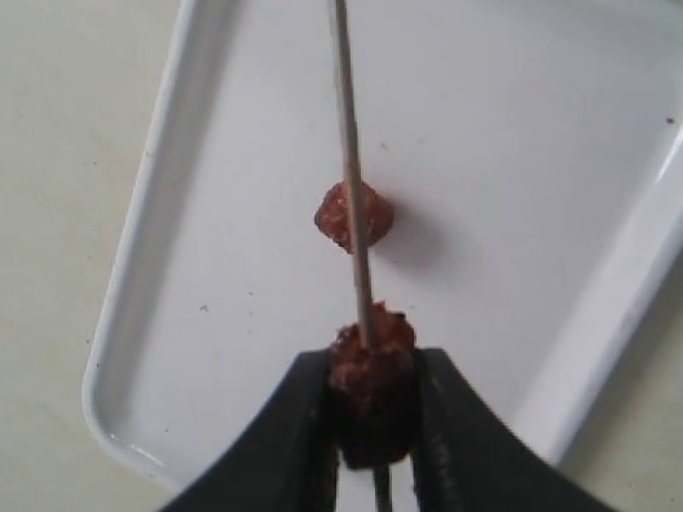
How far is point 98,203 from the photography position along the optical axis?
282 mm

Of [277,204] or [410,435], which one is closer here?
[410,435]

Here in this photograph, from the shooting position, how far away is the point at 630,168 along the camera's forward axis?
0.681ft

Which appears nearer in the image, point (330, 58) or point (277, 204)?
point (330, 58)

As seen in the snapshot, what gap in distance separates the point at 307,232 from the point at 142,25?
0.344ft

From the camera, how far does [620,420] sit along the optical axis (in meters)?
0.231

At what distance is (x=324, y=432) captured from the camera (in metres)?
0.101

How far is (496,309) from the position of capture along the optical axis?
0.770 feet

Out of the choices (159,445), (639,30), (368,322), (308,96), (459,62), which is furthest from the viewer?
(159,445)

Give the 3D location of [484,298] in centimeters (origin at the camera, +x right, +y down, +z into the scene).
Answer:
(5.3, 1.6, 23.5)

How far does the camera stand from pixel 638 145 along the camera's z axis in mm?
205

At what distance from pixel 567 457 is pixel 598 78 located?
0.453ft

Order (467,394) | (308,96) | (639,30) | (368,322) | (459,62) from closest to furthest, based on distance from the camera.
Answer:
(467,394), (368,322), (639,30), (459,62), (308,96)

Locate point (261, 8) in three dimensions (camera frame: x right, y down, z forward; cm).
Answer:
(-3.0, -9.2, 23.5)

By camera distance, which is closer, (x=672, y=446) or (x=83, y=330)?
(x=672, y=446)

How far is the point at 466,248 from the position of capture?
0.232 meters

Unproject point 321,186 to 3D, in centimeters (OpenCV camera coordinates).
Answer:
(-0.8, -2.7, 24.5)

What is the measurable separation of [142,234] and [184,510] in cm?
21.5

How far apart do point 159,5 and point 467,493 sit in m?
0.232

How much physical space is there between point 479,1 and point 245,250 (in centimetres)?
13.0

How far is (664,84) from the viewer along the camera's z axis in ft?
0.651

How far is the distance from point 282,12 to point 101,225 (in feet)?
0.408

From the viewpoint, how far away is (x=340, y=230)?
219 mm
